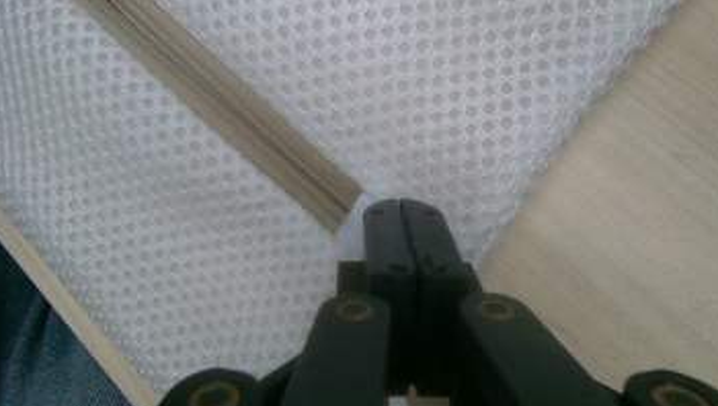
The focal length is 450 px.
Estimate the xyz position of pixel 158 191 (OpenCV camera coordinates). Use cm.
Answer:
(-5.4, -0.3, 12.0)

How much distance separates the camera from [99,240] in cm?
12.0

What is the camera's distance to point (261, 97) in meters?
0.117

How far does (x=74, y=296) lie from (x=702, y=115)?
16.6 centimetres

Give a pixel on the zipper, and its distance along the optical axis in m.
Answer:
(220, 97), 0.119 m

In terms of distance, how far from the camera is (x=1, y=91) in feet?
0.420

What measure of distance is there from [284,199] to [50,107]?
2.90 inches

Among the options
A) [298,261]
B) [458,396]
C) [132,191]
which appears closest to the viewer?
[458,396]

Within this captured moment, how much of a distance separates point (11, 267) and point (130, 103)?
0.142 m

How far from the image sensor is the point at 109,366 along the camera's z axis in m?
0.120

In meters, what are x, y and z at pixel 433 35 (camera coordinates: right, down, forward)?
(0.019, -0.042, 0.113)

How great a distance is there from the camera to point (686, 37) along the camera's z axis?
10.3 cm

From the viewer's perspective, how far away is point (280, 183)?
11.0 centimetres

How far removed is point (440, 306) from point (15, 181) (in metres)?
0.127

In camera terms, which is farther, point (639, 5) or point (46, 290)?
point (46, 290)

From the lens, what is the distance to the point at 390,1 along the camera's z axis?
11.2cm

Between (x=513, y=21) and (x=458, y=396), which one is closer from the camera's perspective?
(x=458, y=396)

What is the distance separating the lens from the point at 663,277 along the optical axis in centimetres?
10.1

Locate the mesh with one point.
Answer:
(487, 56)
